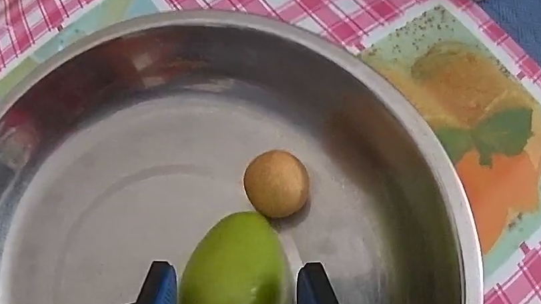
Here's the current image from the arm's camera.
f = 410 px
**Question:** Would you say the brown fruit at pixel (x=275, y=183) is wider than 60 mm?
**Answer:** No.

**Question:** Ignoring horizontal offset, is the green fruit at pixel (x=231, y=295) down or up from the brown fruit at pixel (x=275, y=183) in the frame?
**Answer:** Down.

